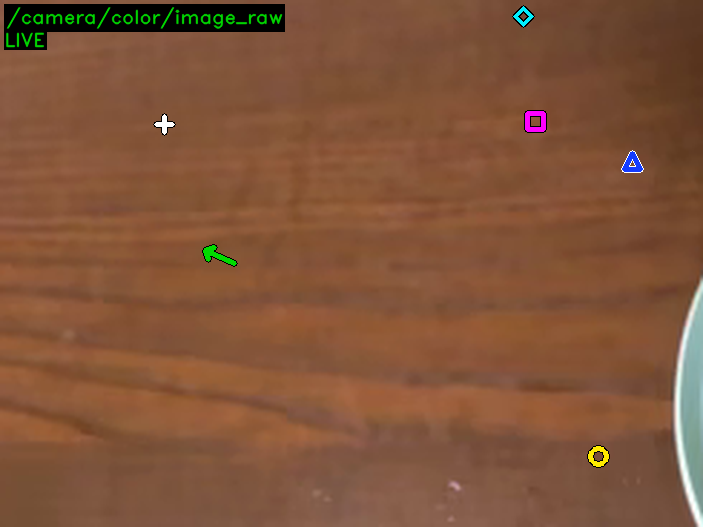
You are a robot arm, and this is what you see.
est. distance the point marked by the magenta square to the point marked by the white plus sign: 5.8 inches.
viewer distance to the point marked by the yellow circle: 11.9 inches.
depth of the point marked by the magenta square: 13.3 inches.
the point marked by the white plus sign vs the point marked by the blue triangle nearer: The point marked by the blue triangle.
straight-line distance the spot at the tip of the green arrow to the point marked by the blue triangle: 6.4 inches.
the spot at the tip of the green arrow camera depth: 14.5 inches.
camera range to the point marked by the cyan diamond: 13.7 inches.
